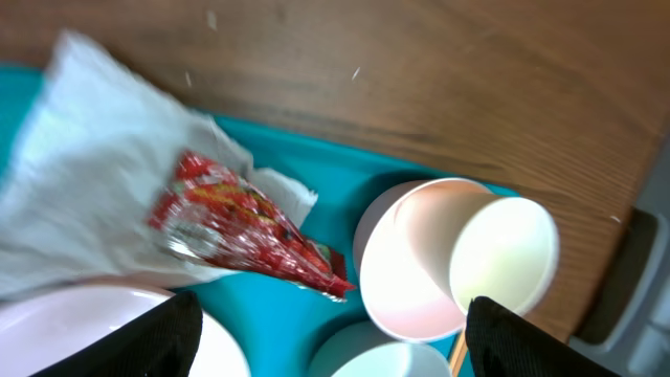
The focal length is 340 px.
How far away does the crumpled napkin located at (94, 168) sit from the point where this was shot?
Roughly 19.1 centimeters from the viewpoint.
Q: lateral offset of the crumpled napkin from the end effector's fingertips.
Around 13.7 centimeters left.
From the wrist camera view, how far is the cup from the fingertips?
Around 13.8 centimeters, I'd say.
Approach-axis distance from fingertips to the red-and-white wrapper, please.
10.1 centimeters along the approach axis.
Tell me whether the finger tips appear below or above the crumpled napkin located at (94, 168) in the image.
In the image, the finger tips are below the crumpled napkin located at (94, 168).
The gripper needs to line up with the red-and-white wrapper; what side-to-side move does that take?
5.3 centimeters left, roughly.
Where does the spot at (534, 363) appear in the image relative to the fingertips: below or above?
The spot at (534, 363) appears below the fingertips in the image.
